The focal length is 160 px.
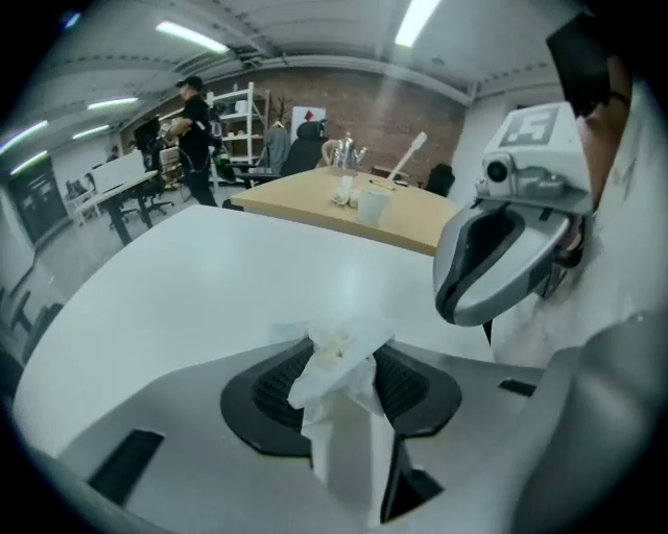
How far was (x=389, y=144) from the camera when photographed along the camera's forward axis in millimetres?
2618

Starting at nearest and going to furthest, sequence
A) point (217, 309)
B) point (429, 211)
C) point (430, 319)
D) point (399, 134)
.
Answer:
point (217, 309) < point (430, 319) < point (429, 211) < point (399, 134)

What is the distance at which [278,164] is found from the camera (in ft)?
8.31

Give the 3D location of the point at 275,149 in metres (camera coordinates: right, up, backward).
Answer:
(-1.149, 2.117, -2.370)

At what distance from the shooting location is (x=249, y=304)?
13.9cm

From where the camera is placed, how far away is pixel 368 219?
1.110 feet

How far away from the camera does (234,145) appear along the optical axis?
2605 mm

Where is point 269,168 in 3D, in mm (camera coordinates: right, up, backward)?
(-1408, 2007, -2791)

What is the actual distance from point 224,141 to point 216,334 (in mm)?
4460

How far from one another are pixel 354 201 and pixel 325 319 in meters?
0.35

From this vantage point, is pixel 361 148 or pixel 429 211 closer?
pixel 429 211

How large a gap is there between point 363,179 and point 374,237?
569mm

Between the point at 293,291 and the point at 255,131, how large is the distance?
3978 millimetres

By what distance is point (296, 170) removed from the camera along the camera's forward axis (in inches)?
41.96

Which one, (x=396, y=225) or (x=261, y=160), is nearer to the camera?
(x=396, y=225)

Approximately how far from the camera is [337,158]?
29.99 inches

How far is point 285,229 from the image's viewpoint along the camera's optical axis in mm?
251

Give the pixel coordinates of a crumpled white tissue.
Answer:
[337,355]
